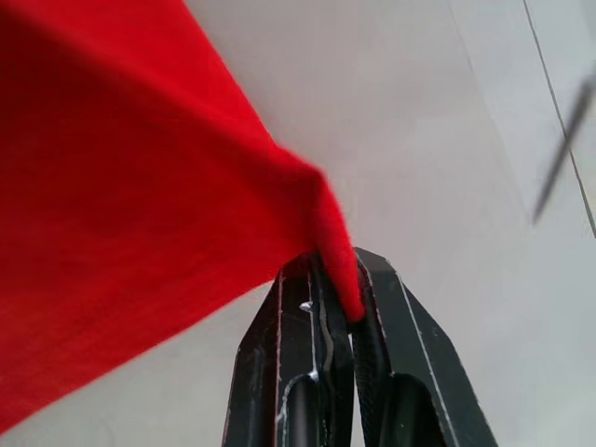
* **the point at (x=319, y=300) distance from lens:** 68 millimetres
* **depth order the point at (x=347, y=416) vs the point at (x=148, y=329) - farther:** the point at (x=148, y=329)
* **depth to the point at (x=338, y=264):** 75 millimetres
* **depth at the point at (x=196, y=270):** 104 millimetres
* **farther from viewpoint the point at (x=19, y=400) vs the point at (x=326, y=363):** the point at (x=19, y=400)
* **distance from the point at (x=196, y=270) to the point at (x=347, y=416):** 58 millimetres
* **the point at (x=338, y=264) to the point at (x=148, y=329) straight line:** 70 millimetres
